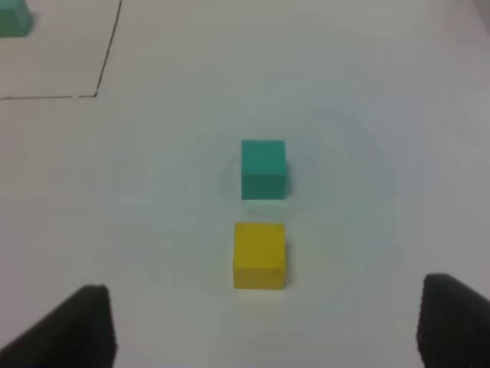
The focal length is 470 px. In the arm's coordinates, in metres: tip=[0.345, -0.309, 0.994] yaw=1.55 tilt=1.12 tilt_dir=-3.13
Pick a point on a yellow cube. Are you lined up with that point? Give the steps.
Yellow cube: pixel (260, 255)
Where the gripper would land, going straight down: below the picture
Offset right in the picture ≈ 0.003 m
Offset up in the picture ≈ 0.140 m
Picture right, in the arm's axes = (cos(yaw), sin(yaw)) = (cos(1.55), sin(1.55)) = (0.021, 1.000)
Picture up, in the arm's axes = (-sin(yaw), cos(yaw)) = (-1.000, 0.021)
Move = offset right × picture right + offset up × picture up = 0.003 × (0.021, 1.000) + 0.140 × (-1.000, 0.021) = (-0.140, 0.006) m
New position = tip + move = (0.345, -0.309) + (-0.140, 0.006) = (0.205, -0.303) m
Length of the move = √((-0.140)² + 0.006²) = 0.140 m
Lined up (within 0.02 m)? 0.140 ≥ 0.02, so no
